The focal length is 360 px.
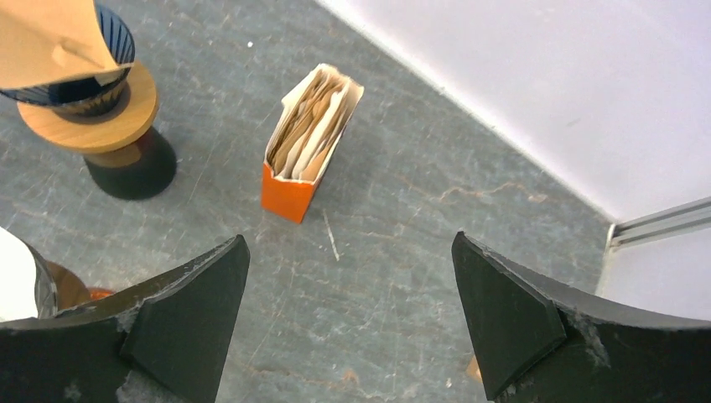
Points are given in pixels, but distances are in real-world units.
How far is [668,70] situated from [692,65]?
2.0 centimetres

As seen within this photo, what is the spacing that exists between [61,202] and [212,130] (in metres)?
0.184

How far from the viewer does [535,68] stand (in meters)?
0.509

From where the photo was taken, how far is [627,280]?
552 mm

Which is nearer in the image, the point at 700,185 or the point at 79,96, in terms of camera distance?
the point at 79,96

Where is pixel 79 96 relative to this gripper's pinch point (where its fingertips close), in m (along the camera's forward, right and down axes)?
(0.107, -0.194, -0.093)

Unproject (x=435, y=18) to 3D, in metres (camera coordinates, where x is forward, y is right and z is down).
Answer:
(0.538, 0.122, -0.275)

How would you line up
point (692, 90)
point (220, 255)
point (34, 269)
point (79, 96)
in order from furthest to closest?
point (692, 90) > point (79, 96) > point (34, 269) > point (220, 255)

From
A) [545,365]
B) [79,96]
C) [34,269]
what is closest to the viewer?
[545,365]

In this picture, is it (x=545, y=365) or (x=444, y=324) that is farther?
(x=444, y=324)

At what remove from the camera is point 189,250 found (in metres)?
0.415

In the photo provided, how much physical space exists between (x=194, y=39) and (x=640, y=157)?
2.170ft

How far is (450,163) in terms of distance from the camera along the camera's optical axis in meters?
0.553

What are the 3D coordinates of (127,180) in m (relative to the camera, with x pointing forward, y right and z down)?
(0.387, -0.244, -0.023)

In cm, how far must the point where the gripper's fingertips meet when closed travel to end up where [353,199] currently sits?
34.1

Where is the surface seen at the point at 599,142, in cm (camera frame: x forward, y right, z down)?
(53.4, 36.5, -9.0)

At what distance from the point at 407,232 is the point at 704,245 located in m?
0.400

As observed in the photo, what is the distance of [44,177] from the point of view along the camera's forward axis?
402mm

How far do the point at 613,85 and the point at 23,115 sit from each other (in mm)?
632

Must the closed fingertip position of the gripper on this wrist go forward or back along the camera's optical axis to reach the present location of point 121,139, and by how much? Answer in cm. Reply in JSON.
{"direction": "forward", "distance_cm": 14.8}

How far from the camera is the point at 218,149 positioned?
1.528 feet

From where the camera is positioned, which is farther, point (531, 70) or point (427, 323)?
point (531, 70)

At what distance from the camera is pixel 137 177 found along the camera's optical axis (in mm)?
388

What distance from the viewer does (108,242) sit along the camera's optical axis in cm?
39.7

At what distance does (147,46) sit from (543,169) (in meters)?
0.626

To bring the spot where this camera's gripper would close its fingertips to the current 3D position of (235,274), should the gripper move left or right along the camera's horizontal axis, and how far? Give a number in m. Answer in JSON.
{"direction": "left", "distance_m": 0.042}

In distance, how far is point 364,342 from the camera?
0.429 meters
